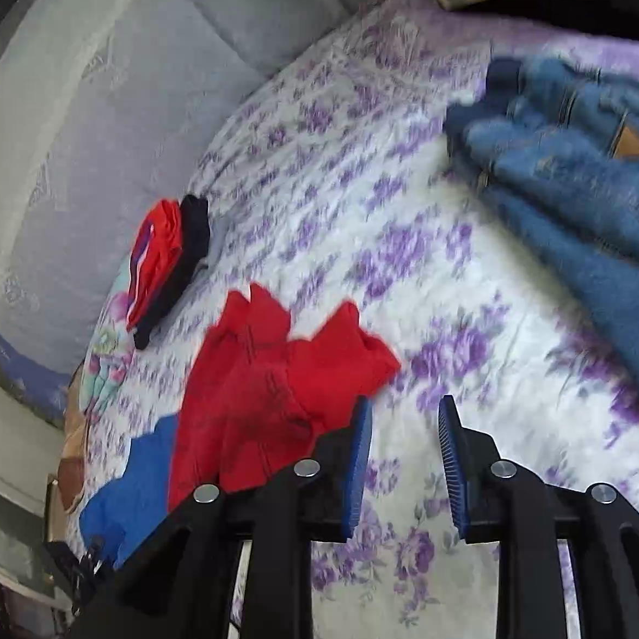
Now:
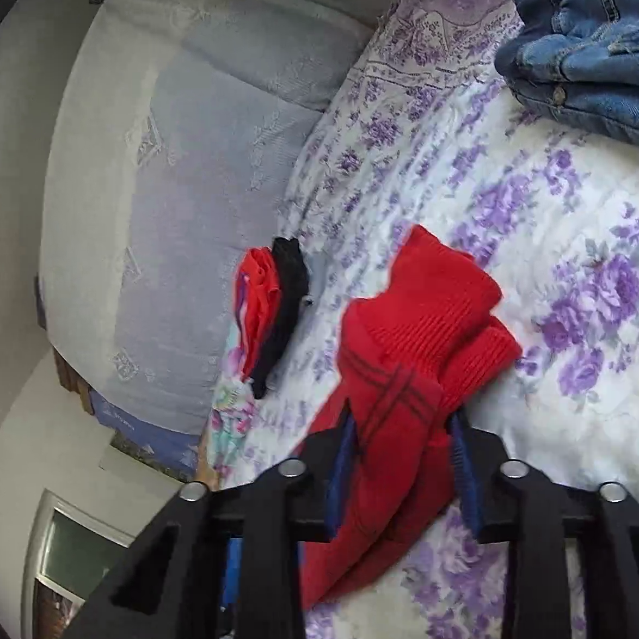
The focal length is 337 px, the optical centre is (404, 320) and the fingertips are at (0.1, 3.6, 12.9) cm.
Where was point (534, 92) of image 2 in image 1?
[464, 164]
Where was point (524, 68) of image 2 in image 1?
[465, 145]
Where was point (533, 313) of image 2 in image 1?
[407, 346]
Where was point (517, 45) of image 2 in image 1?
[469, 117]
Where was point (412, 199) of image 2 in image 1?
[327, 202]
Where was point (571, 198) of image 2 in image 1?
[459, 268]
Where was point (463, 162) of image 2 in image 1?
[383, 190]
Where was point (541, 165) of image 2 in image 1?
[447, 228]
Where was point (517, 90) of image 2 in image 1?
[452, 153]
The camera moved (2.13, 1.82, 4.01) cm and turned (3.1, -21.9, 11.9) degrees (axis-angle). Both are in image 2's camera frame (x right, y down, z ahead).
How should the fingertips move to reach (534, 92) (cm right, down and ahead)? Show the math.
Same point in image 1: (464, 164)
Lens distortion: too large to triangulate
Estimated depth ≈ 14.3 cm
Right of the camera ≈ 7.1 cm
Down from the camera ≈ -12.5 cm
From the fingertips = (right, down, depth) - fingertips = (7.1, -12.5, 14.3) - (0.1, 3.6, 12.9) = (7.0, -16.1, 1.4) cm
Between the fingers? no
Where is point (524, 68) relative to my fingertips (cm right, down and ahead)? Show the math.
Same point in image 1: (465, 145)
Lens distortion: too large to triangulate
Estimated depth ≈ 13.1 cm
Right of the camera ≈ 6.3 cm
Down from the camera ≈ -13.2 cm
From the fingertips = (right, down, depth) - fingertips = (6.3, -13.2, 13.1) - (0.1, 3.6, 12.9) = (6.2, -16.8, 0.2) cm
Between the fingers? no
